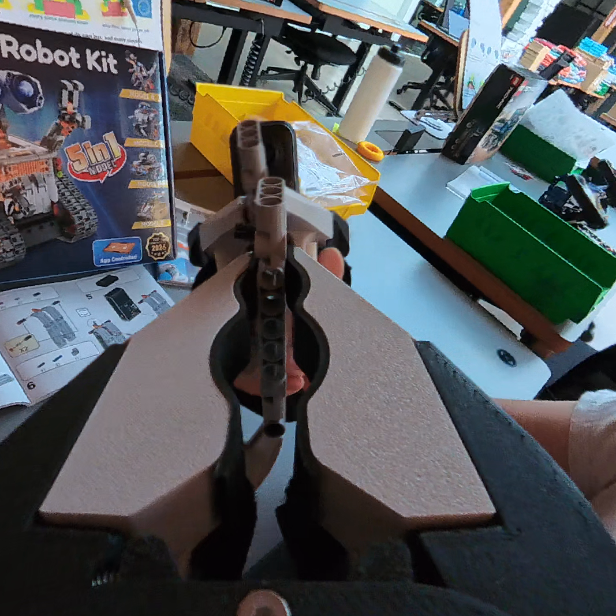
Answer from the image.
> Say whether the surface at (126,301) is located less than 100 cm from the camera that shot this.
yes
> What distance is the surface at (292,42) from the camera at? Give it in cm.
about 308.0 cm
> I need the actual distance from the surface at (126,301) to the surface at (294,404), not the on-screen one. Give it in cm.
about 30.7 cm
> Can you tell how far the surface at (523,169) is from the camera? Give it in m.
about 1.646 m
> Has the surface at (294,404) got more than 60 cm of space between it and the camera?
no
